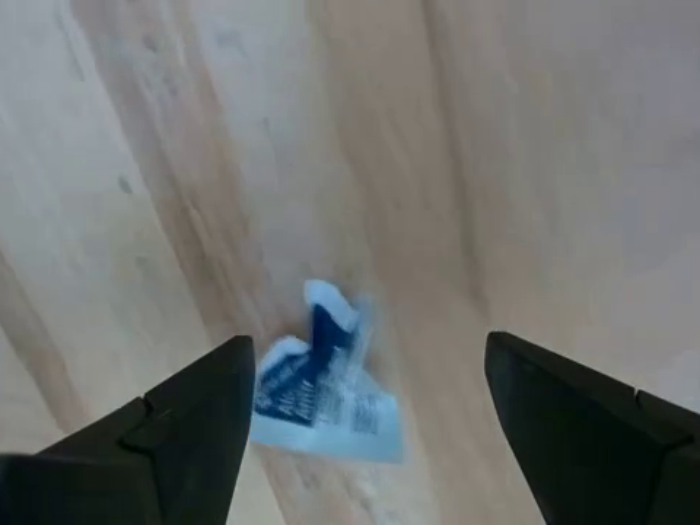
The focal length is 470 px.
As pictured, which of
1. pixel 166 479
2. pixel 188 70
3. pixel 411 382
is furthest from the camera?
pixel 411 382

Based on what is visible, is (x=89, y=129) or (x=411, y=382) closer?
(x=89, y=129)

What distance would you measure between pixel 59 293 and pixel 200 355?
0.121 ft

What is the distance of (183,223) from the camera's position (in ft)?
0.36

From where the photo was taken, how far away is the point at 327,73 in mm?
104

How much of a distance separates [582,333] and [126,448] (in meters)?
0.12

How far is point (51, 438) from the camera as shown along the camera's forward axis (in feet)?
0.39

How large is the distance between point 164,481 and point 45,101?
0.08m

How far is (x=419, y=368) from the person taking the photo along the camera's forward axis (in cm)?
12.8

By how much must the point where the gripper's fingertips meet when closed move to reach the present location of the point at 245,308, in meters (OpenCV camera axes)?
(-0.030, -0.009, 0.007)

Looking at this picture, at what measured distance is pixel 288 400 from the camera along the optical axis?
0.12m

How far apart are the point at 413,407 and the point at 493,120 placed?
3.05 inches

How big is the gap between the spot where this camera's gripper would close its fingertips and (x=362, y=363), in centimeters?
1.7

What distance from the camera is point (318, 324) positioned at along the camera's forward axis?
119 millimetres

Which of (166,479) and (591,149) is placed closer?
(166,479)

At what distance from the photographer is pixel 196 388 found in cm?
7.6

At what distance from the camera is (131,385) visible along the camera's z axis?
119mm

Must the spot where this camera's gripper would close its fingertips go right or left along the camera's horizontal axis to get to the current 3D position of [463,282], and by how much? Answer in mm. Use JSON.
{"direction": "right", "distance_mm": 25}

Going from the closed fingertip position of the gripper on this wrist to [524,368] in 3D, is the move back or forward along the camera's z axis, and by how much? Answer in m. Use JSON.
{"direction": "back", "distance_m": 0.021}

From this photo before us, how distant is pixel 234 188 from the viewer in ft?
0.35

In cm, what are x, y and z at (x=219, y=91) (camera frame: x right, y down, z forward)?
(-2.9, -3.7, 10.2)

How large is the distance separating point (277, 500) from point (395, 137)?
106 mm

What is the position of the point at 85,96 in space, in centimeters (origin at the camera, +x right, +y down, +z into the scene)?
(-5.7, -3.6, 9.8)

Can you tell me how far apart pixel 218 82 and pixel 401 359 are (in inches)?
3.22

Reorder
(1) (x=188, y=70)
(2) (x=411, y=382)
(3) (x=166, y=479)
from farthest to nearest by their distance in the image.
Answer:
(2) (x=411, y=382), (1) (x=188, y=70), (3) (x=166, y=479)

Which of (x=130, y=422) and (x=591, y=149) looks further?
(x=591, y=149)

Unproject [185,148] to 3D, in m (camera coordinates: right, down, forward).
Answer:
(-0.037, -0.026, 0.104)
